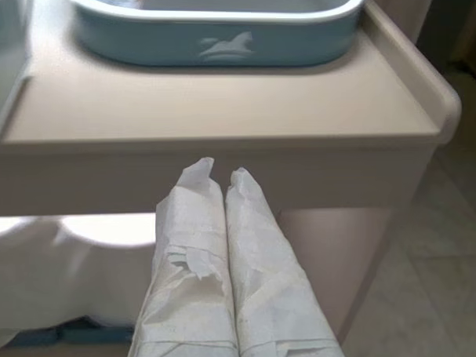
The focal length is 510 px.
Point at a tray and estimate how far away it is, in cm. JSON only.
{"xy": [201, 30], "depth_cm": 53.8}
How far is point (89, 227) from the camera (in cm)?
73.2
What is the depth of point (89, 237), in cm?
72.0
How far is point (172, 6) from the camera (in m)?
0.689
